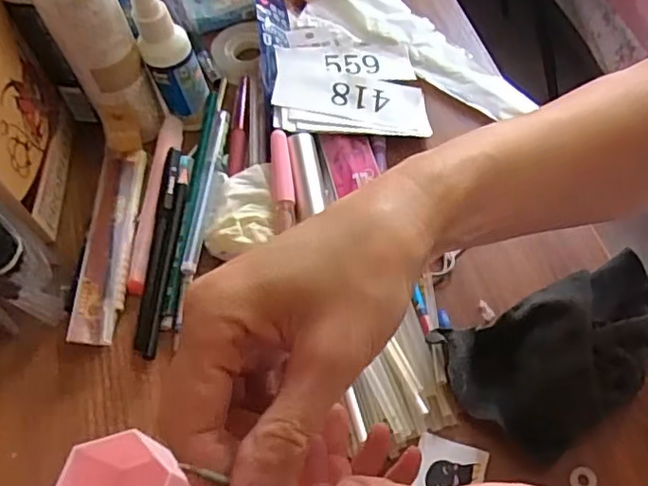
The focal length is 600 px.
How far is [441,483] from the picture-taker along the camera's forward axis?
326 millimetres

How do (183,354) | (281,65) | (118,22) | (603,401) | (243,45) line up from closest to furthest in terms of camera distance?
(183,354) < (603,401) < (118,22) < (281,65) < (243,45)

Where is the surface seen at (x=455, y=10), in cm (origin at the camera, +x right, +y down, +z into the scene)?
(11.7, -20.3, 52.9)

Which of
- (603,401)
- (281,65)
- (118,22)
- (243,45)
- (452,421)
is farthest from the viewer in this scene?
(243,45)

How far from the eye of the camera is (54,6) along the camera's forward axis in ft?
1.26

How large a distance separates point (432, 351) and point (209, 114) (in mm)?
251

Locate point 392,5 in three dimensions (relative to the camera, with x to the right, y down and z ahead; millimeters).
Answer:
(63, -209, 542)

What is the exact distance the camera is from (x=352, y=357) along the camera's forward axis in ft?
0.65

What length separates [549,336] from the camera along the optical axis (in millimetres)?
337

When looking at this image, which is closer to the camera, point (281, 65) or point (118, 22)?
point (118, 22)

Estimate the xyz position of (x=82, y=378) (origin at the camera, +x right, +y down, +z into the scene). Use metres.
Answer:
(-0.148, 0.085, 0.396)

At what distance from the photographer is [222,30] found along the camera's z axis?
538 mm

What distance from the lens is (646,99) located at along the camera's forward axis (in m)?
0.28

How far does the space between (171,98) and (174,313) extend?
0.549 feet

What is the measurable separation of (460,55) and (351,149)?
5.63 inches

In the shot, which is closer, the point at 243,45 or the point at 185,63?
the point at 185,63

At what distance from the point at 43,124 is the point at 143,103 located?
0.219 feet

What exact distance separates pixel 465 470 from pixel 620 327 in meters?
0.13

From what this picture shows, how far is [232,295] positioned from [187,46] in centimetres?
29.9

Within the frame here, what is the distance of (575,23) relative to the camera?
53.75 inches

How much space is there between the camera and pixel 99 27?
40.0 centimetres

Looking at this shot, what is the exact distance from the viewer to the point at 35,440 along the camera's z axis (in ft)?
1.25

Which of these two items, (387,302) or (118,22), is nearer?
(387,302)
